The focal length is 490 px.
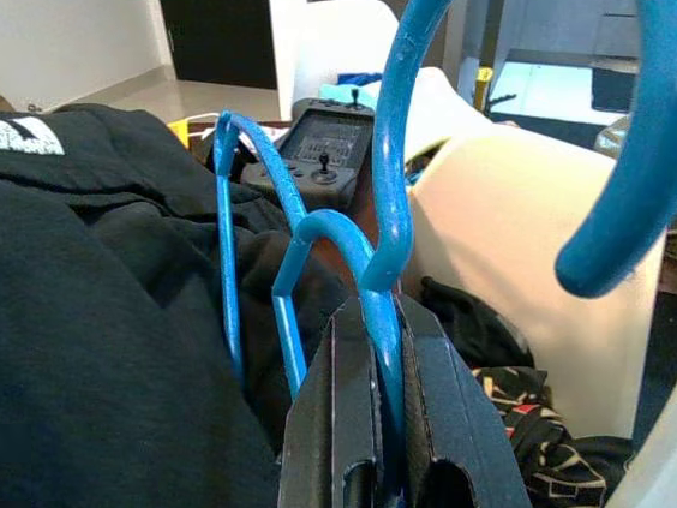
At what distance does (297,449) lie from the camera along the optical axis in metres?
0.07

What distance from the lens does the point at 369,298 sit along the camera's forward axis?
0.09 meters

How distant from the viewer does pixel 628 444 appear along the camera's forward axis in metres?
0.47

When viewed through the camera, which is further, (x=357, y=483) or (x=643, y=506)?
(x=643, y=506)

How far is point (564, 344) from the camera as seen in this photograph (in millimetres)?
510

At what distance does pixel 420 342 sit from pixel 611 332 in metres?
0.47

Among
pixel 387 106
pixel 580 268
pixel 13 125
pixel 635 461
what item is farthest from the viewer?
pixel 635 461

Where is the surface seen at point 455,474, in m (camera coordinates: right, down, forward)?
(0.016, 0.029, 0.065)

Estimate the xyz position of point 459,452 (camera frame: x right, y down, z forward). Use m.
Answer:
(0.016, 0.026, 0.066)

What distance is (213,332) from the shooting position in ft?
0.58

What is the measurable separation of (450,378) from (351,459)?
0.067ft

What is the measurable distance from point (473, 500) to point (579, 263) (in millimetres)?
32

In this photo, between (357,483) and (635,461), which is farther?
(635,461)

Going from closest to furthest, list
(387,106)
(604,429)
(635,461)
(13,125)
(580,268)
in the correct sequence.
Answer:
(580,268), (387,106), (13,125), (635,461), (604,429)

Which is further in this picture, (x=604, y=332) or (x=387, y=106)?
(x=604, y=332)

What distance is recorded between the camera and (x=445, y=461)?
0.07 m

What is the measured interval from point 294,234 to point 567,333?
462mm

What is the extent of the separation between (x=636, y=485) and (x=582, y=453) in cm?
9.8

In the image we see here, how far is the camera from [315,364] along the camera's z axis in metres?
0.08

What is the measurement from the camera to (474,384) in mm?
76

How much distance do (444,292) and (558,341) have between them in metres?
0.13

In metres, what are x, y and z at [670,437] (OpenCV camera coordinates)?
(0.246, 0.136, 0.361)

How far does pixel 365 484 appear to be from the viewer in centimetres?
6.6
